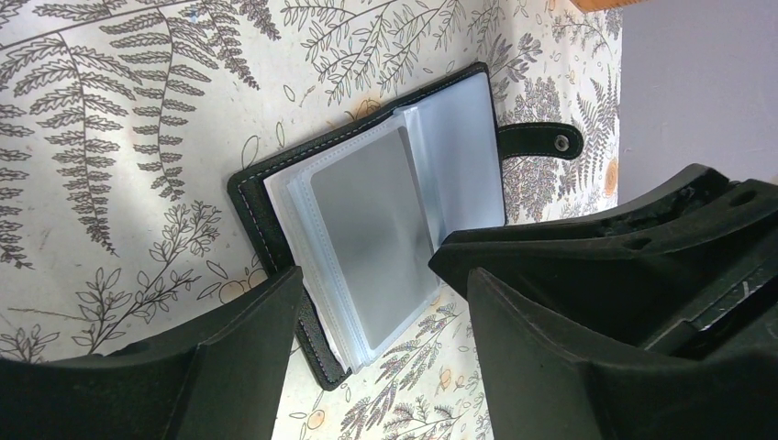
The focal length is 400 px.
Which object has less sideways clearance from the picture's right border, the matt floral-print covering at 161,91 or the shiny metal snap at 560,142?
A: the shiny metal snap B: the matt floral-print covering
A
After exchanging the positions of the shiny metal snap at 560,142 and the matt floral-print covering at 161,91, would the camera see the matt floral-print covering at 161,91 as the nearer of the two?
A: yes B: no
B
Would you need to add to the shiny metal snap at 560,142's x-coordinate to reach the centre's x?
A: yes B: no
B
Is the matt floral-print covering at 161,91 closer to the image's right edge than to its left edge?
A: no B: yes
A
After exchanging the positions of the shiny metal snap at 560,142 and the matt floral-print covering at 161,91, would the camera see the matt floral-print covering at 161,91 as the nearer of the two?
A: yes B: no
B
